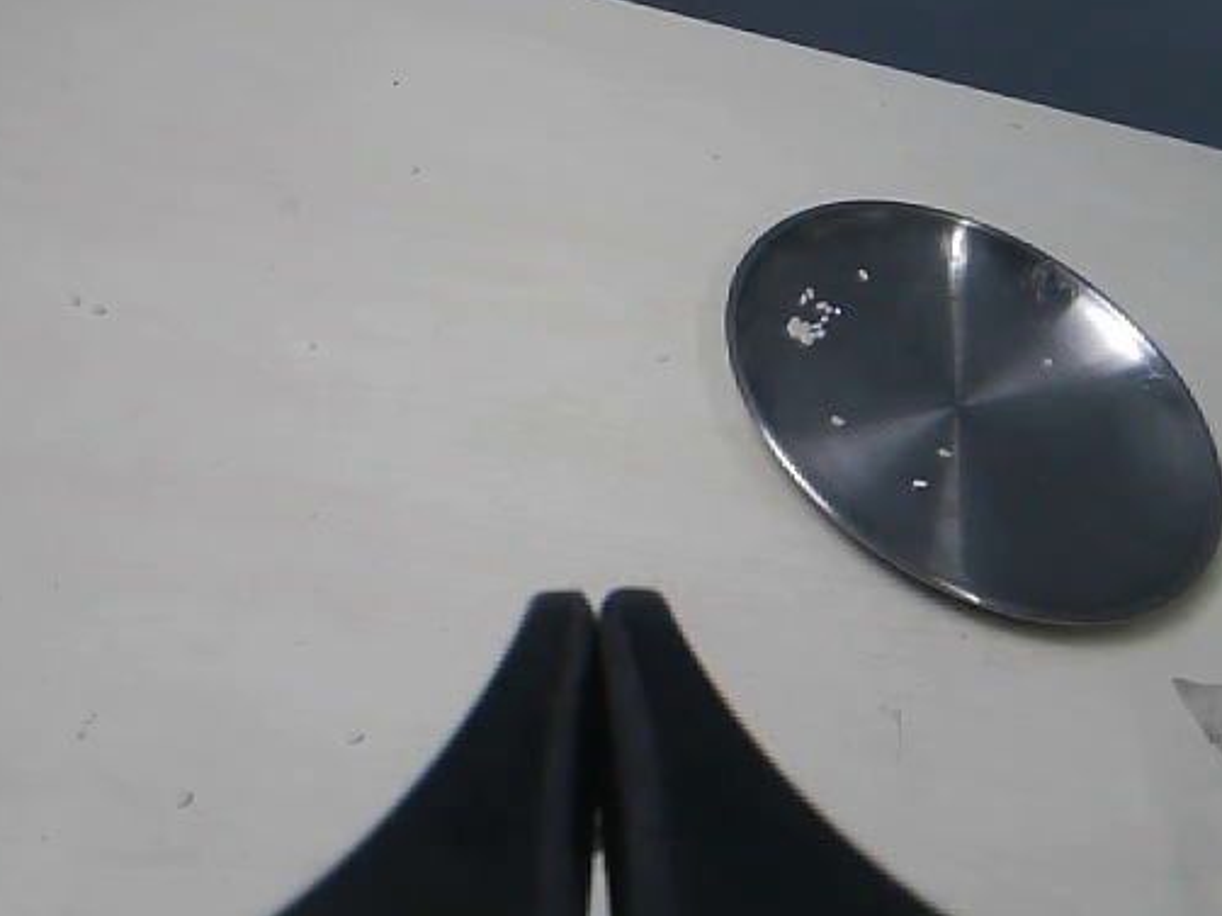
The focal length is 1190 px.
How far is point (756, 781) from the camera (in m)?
0.081
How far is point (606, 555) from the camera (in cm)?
37.7
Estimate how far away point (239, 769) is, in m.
0.306
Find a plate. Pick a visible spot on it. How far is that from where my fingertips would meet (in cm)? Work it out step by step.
Where the fingertips would meet: at (597, 682), depth ≈ 12.0 cm
Plate: at (975, 411), depth ≈ 45.7 cm
Forward = object depth - fingertip depth = 45.7 - 12.0 = 33.7 cm
Right of the fingertips ≈ 14.9 cm
Down from the fingertips ≈ -1.4 cm
Total distance = √(forward² + right² + down²) = √(33.7² + 14.9² + (-1.4)²) = 36.9 cm
